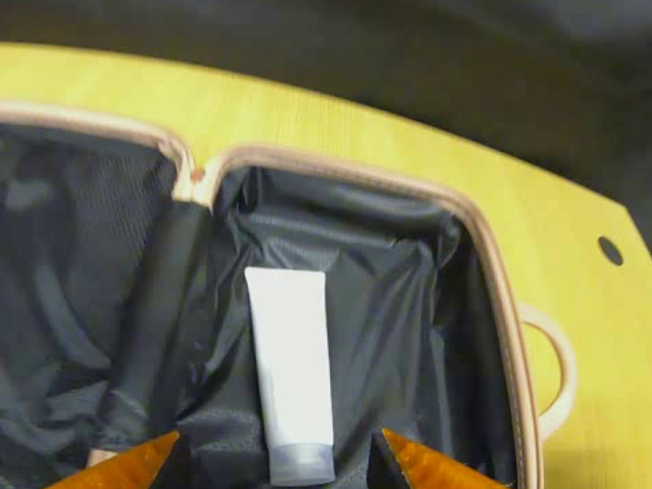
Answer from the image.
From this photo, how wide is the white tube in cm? A grasp on the white tube requires a jaw opening of about 4.4 centimetres.
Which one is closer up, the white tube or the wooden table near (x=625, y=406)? Of the two, the white tube and the wooden table, the one nearest the camera is the white tube.
